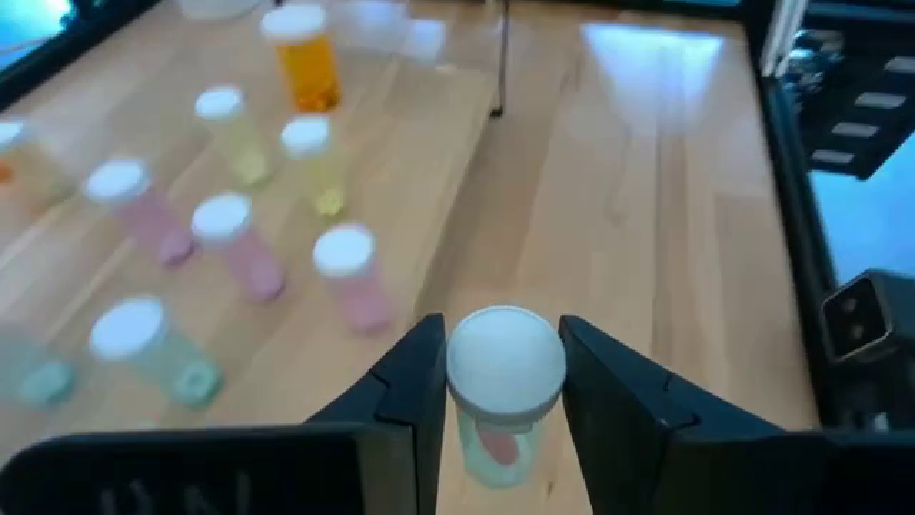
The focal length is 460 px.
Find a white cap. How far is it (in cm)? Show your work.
Pixel: (506, 352)
Edges: (484, 423), (524, 309)
Span in pixels = √((524 - 484)² + (423 - 309)²) = 121 px
True span ≈ 2.7 cm
Distance from the camera = focal length · true span / span in pixels = 460 · 2.7 / 121 = 10.3 cm
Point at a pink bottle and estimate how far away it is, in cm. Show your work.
Pixel: (119, 188)
Edges: (127, 228), (161, 193)
Span in pixels = √((161 - 127)² + (228 - 193)²) = 49 px
True span ≈ 2.7 cm
Distance from the camera = focal length · true span / span in pixels = 460 · 2.7 / 49 = 25.3 cm
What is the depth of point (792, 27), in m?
0.467
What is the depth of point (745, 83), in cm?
47.3
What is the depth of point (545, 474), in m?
0.249
